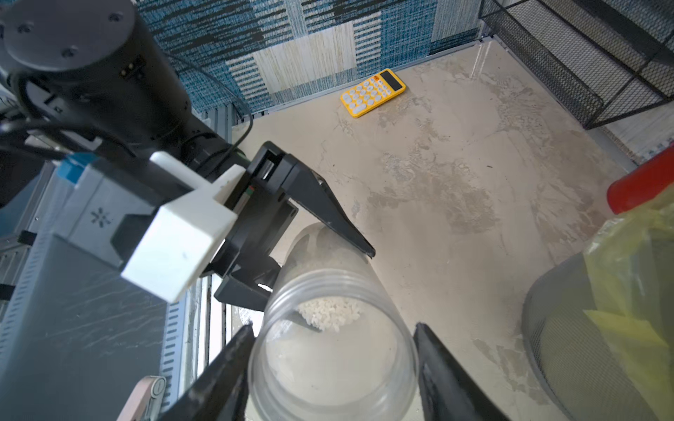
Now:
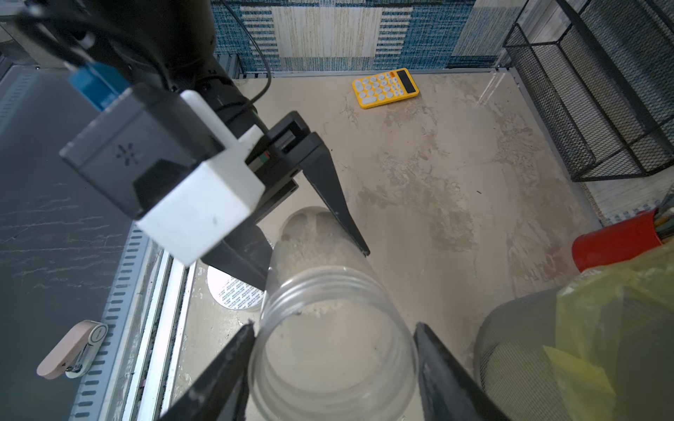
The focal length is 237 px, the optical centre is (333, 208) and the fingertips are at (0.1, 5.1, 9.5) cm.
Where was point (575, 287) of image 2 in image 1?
[600, 241]
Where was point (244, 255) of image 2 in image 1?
[254, 286]
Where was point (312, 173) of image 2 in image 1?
[296, 192]
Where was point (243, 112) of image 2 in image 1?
[228, 156]
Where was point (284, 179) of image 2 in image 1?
[273, 204]
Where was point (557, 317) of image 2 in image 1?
[590, 277]
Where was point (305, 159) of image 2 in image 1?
[285, 181]
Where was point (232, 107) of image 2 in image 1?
[217, 155]
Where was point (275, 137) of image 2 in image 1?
[255, 169]
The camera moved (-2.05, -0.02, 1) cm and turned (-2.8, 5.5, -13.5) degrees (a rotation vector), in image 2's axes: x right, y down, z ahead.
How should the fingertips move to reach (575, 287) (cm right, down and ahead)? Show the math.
Same point in image 1: (600, 241)
Lens distortion: small
Without the rotation = (600, 241) rotated by (2.8, -5.5, 13.5) degrees = (539, 279)
Disparity in x = 539 - 575 = -36 px
Pixels from centre = 539 - 333 = 206 px
Depth = (focal length * move right - pixels from centre * move ahead) / disparity = (237 * (-2.05) - 206 * 1) / (-36) = (-485.85 - 206) / (-36) = -691.85 / (-36) = 19.2 cm
Right of the camera: about 19.7 cm
Down from the camera: about 6.0 cm
From the fingertips = (right, down, depth) - fingertips = (19.7, 6.0, 19.2) - (0.1, 5.1, 9.5) = (19.6, 0.9, 9.7) cm
Would closing now pinch that exact spot? no
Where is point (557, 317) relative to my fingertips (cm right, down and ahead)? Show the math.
Same point in image 1: (590, 277)
Lens distortion: small
Without the rotation = (590, 277) rotated by (2.8, -5.5, 13.5) degrees = (523, 309)
Disparity in x = 523 - 557 = -34 px
Pixels from centre = 523 - 333 = 190 px
Depth = (focal length * move right - pixels from centre * move ahead) / disparity = (237 * (-2.05) - 190 * 1) / (-34) = (-485.85 - 190) / (-34) = -675.85 / (-34) = 19.9 cm
Right of the camera: about 18.9 cm
Down from the camera: about 8.6 cm
From the fingertips = (right, down, depth) - fingertips = (18.9, 8.6, 19.9) - (0.1, 5.1, 9.5) = (18.8, 3.5, 10.4) cm
Would closing now pinch that exact spot? no
